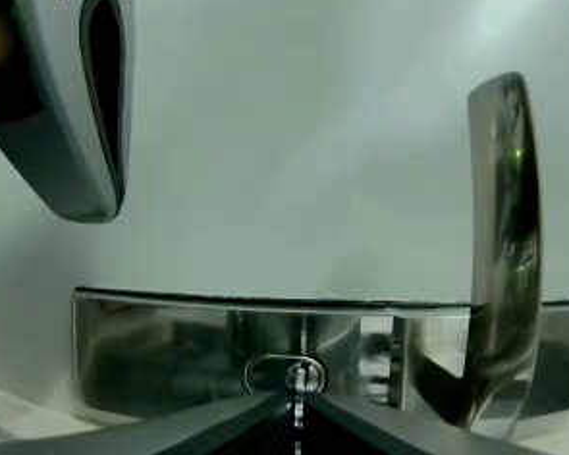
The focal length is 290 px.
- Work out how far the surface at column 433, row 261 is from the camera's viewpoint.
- The surface at column 433, row 261 sits about 0.141m away.
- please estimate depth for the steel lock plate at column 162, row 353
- About 0.137m from the camera.
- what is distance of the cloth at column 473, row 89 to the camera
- This photo doesn't show any cloth.
